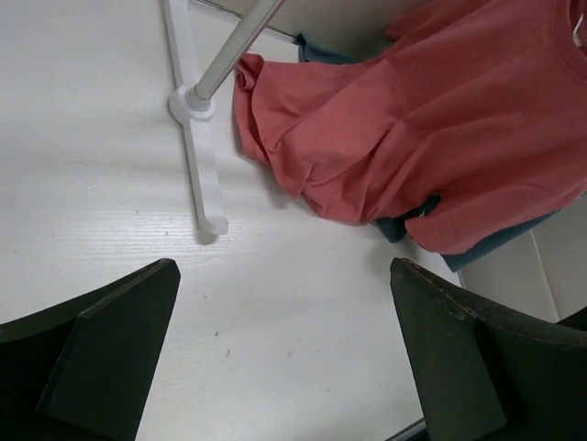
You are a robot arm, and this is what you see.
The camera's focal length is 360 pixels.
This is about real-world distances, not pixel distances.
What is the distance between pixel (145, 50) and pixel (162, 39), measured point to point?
3.7 centimeters
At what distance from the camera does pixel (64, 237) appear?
37.4 centimeters
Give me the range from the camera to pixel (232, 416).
42.1 centimeters
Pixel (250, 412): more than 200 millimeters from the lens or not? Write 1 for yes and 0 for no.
1
